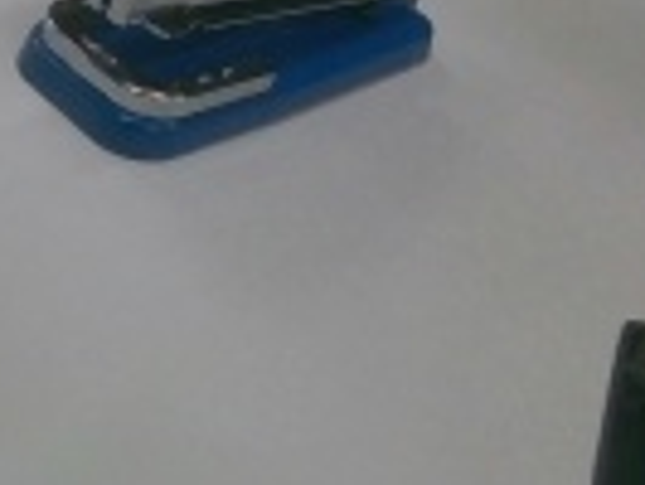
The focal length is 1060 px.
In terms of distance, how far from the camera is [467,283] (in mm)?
274

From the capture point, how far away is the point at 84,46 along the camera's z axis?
0.878 feet

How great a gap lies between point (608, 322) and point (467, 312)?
0.037m

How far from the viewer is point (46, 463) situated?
7.36 inches

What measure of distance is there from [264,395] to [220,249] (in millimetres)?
44

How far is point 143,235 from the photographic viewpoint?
0.246m

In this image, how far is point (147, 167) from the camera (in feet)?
0.873

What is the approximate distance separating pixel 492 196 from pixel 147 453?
0.144 meters

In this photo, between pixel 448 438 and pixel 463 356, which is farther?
pixel 463 356

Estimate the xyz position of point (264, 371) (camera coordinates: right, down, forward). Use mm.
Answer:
(-12, 27, 226)

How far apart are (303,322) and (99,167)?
65 mm

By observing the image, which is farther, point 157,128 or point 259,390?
point 157,128

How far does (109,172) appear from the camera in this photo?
25.9cm

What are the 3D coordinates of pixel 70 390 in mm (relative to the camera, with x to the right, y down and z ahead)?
(-49, 29, 202)

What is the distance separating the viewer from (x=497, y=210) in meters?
0.304

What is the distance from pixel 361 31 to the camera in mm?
334

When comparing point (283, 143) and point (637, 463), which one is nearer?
point (637, 463)

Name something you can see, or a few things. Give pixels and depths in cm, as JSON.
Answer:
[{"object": "stapler", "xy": [235, 7], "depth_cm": 28.9}]
